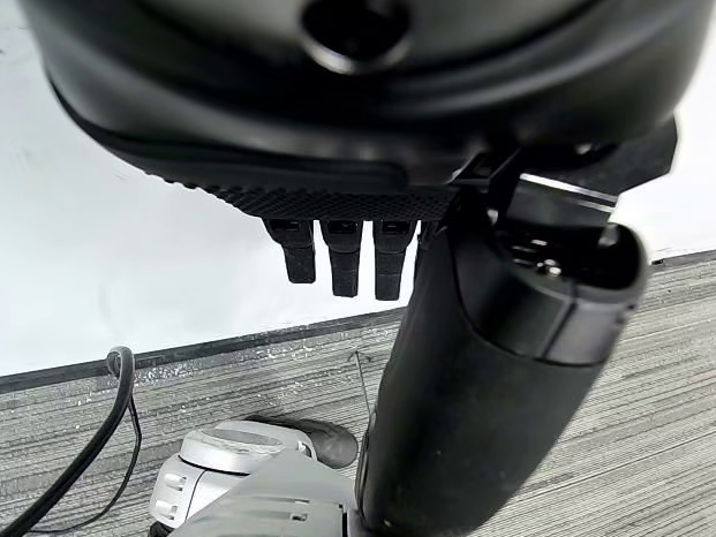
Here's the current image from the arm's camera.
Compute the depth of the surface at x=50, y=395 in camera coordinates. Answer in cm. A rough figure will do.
55 cm

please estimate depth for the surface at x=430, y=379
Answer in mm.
72 mm

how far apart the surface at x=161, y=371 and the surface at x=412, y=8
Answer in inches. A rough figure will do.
25 in

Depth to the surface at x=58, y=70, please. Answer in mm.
54 mm

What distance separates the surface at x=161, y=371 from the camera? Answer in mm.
563 mm

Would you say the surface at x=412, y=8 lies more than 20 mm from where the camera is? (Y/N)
Y

